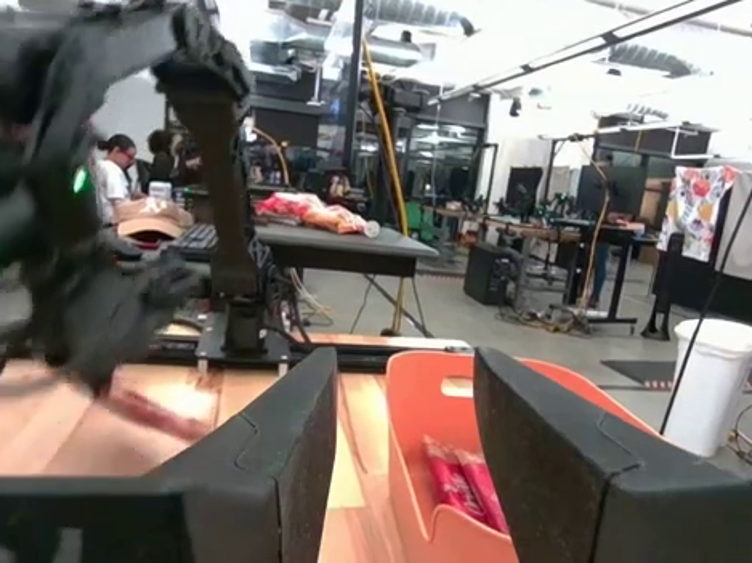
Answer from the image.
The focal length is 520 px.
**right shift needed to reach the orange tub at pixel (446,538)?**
yes

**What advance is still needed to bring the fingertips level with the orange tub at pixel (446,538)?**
105 mm

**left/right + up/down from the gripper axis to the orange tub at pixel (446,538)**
33 mm to the right, 162 mm down

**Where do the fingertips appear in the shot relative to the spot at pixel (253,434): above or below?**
above

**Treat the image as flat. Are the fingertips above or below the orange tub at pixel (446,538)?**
above

